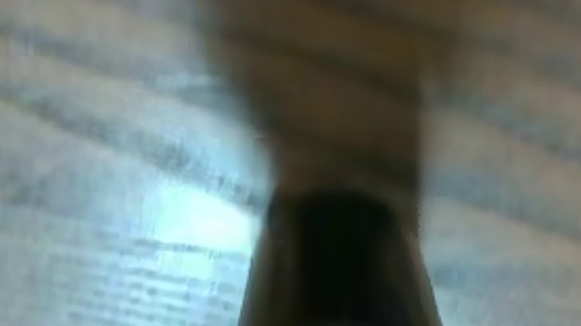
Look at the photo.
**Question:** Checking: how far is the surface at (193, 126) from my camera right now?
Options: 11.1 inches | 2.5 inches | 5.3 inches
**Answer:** 5.3 inches

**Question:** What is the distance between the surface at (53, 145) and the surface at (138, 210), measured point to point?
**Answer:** 0.8 inches.

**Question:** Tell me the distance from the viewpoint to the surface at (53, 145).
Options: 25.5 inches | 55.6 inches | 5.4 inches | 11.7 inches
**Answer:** 5.4 inches

